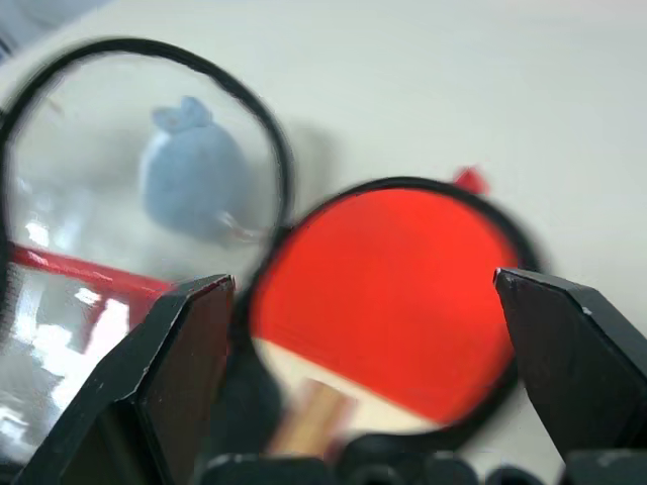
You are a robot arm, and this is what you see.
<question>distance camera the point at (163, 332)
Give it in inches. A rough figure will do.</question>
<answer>Roughly 3 in.</answer>
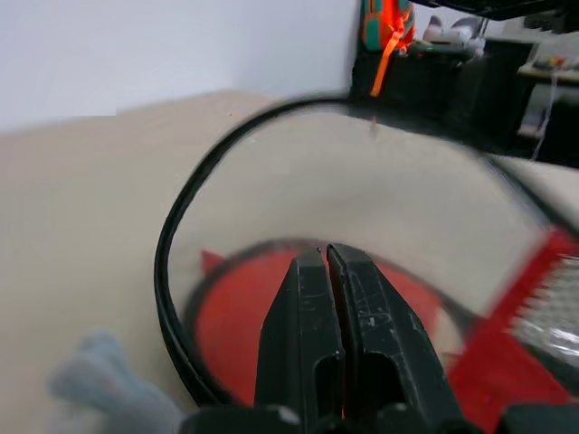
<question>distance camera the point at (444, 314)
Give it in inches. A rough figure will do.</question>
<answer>Roughly 9 in.</answer>
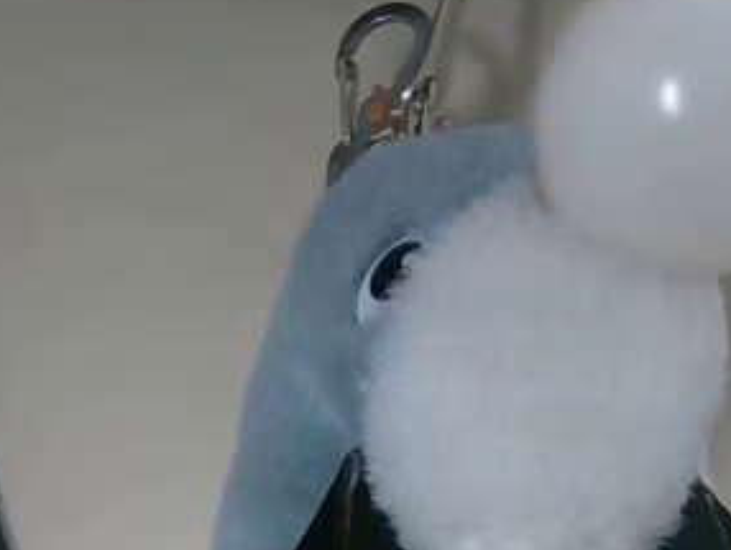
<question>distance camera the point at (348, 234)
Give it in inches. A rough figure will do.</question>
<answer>Roughly 4 in.</answer>
